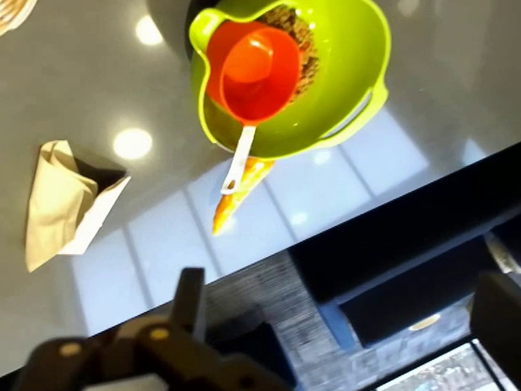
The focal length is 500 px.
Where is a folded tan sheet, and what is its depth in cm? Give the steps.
Location: (54, 208)
Opposite edges: (29, 196), (97, 232)
Apparent size = sqrt((97 - 29)^2 + (232 - 196)^2) = 77 px
True size: about 9.0 cm
Depth = focal length * true size / apparent size = 500 * 9.0 / 77 = 58.4 cm
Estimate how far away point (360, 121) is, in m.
0.555
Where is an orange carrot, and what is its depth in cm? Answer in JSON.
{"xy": [227, 211], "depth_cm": 65.9}
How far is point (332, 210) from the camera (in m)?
0.823
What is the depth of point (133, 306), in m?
0.834
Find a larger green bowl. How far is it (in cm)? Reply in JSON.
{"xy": [352, 78], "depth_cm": 50.9}
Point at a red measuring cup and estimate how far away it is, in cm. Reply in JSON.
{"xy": [259, 72], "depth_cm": 49.1}
